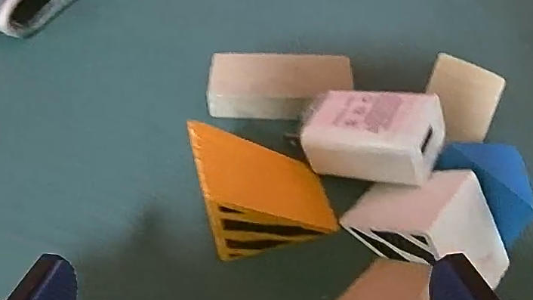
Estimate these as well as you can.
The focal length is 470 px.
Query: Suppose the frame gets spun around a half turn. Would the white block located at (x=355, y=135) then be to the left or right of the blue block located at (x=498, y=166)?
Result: Right
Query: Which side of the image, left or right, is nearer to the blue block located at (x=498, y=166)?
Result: Right
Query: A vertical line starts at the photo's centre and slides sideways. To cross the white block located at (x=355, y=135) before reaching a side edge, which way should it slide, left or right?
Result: Right
